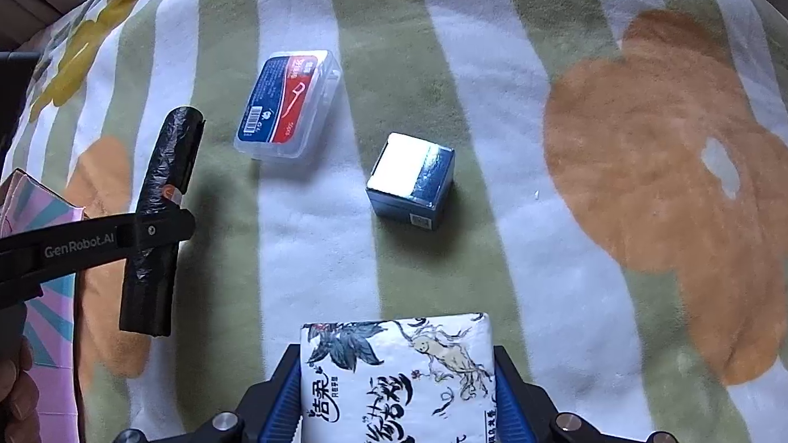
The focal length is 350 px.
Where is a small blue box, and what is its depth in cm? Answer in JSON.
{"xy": [411, 181], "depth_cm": 17.2}
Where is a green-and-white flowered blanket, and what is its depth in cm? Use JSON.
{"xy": [592, 47], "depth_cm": 18.8}
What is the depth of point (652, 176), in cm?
17.0
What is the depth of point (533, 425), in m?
0.08
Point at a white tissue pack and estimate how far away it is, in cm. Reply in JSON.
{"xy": [398, 388], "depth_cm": 10.0}
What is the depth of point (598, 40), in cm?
18.7
